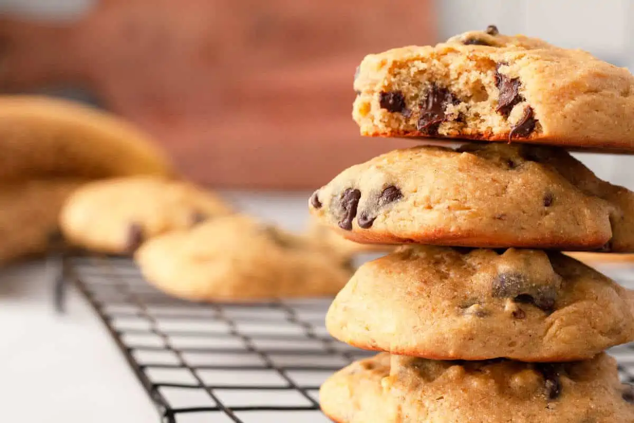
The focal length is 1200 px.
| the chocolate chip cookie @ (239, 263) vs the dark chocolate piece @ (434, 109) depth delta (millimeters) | 127 |
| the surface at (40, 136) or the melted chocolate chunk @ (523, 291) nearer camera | melted chocolate chunk @ (523, 291) |
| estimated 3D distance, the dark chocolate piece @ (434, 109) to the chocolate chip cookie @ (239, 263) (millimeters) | 139 |
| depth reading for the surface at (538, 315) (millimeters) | 226 |
